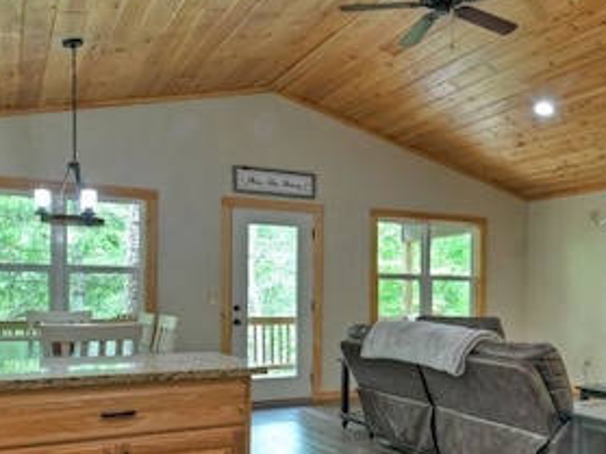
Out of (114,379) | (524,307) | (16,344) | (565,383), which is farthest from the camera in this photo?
(524,307)

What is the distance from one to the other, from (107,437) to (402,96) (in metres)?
5.03

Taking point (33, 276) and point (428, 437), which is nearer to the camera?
point (428, 437)

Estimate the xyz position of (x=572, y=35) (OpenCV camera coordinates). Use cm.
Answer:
(184, -130, 498)

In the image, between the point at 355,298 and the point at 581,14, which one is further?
the point at 355,298

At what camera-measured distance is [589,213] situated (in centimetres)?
781

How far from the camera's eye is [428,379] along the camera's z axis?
4486 mm

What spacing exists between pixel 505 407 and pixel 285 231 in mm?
4025

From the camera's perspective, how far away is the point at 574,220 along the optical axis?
316 inches

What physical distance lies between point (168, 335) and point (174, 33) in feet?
6.58

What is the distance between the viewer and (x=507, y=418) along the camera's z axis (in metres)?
3.88

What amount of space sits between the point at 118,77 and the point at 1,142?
1.25m

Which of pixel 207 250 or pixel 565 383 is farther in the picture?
pixel 207 250

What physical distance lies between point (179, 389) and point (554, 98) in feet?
14.9

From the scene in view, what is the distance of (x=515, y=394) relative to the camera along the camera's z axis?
3.73 metres

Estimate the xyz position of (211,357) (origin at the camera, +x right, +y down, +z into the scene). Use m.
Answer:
(-0.35, 0.52, 2.94)

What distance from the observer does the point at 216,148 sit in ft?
23.9

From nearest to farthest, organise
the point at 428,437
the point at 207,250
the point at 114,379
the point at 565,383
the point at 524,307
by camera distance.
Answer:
the point at 114,379 < the point at 565,383 < the point at 428,437 < the point at 207,250 < the point at 524,307

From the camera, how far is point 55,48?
16.6 ft

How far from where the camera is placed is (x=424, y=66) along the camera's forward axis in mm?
6082

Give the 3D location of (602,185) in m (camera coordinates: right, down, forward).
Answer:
(3.19, -0.44, 7.59)

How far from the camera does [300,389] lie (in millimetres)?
7517

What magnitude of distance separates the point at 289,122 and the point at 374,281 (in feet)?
6.13
